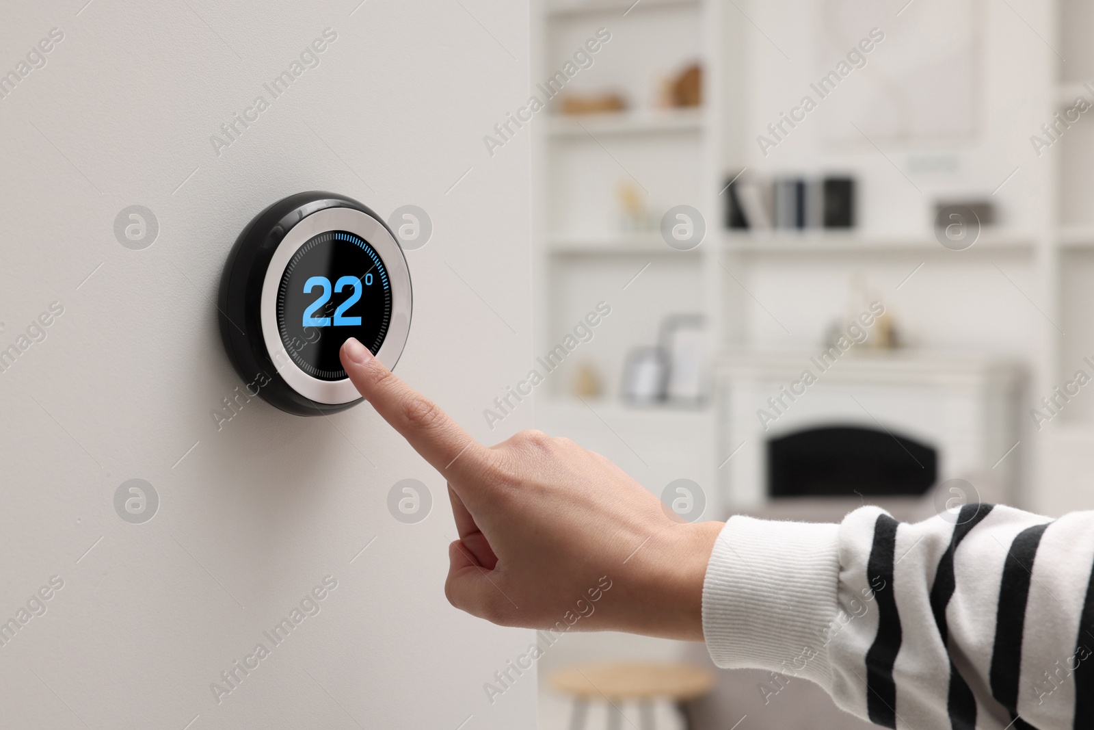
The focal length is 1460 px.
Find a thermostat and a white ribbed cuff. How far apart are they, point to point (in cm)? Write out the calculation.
Thermostat: at (313, 299), depth ≈ 61.9 cm
White ribbed cuff: at (772, 596), depth ≈ 67.5 cm
Offset across the image ≈ 24.4 cm
Depth offset = 67.5 − 61.9 = 5.6 cm
Straight-line distance = √(offset across the image² + depth offset²) = √(24.4² + 5.6²) = 25.0 cm
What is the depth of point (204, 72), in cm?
60.3
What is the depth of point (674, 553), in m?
0.686
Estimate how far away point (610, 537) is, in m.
0.675
